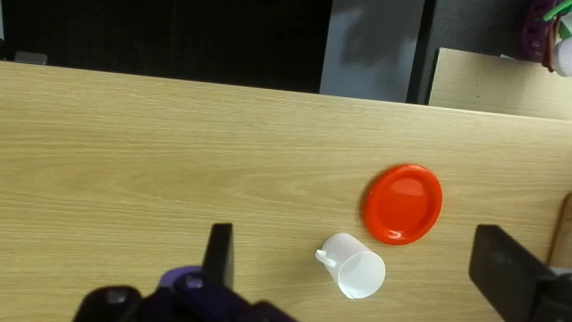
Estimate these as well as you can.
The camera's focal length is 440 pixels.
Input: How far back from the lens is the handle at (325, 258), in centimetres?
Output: 64.0 cm
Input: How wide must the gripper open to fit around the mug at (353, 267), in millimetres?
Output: 67 mm
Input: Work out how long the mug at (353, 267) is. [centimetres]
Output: 10.6 cm
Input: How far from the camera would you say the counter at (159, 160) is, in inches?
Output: 23.9 in
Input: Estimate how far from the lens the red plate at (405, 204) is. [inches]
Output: 27.7 in
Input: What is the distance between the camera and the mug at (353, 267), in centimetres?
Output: 62.6 cm
